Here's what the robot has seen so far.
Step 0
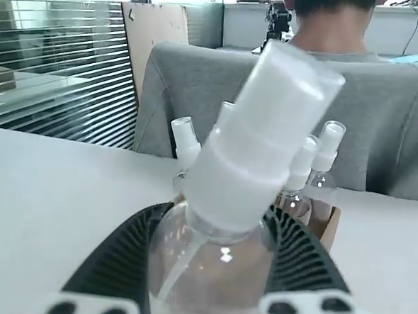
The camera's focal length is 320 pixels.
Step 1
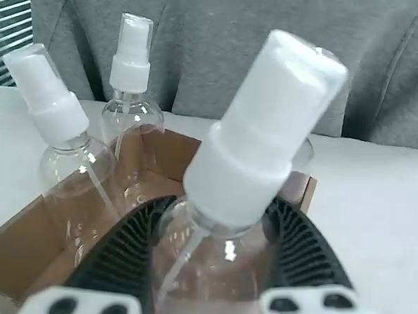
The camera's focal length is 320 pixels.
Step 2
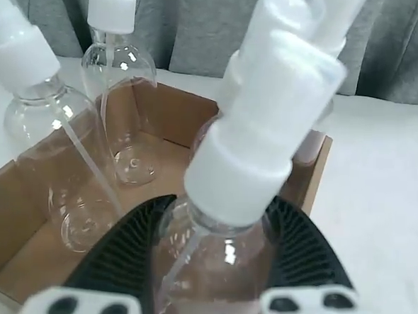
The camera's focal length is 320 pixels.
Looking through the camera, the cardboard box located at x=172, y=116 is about 25 cm away.
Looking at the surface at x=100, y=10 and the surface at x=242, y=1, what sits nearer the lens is the surface at x=100, y=10.
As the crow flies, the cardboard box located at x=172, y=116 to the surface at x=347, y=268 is 16 cm.
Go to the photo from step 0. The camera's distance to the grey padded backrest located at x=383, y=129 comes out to 38 cm.
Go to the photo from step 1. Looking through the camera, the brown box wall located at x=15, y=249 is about 19 cm away.
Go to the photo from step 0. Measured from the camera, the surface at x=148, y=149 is 57 cm away.
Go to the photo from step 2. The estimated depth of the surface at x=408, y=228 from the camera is 21 cm.
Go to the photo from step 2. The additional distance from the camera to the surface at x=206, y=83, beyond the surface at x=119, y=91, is 15 cm.
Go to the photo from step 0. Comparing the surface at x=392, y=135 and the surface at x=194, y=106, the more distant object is the surface at x=194, y=106.
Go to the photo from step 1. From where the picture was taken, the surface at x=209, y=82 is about 33 cm away.
